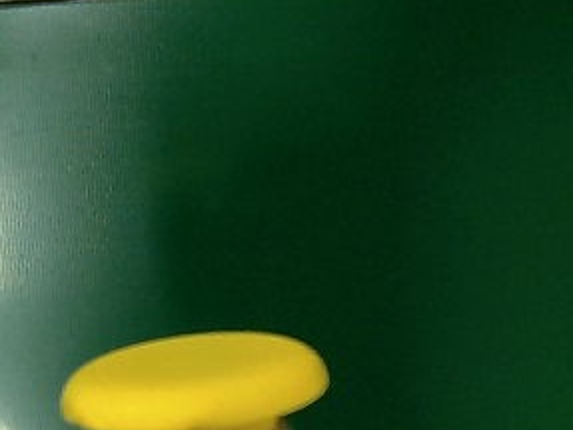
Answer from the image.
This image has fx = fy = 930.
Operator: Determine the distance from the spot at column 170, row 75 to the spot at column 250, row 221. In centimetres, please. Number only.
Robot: 4.6
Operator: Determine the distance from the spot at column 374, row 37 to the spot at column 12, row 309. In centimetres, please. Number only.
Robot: 12.6
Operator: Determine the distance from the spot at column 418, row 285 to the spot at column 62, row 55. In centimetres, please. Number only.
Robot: 11.8
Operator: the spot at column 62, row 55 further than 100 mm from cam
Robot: yes
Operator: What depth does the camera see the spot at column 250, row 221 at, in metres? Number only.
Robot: 0.263
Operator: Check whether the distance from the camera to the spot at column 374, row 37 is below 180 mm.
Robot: no
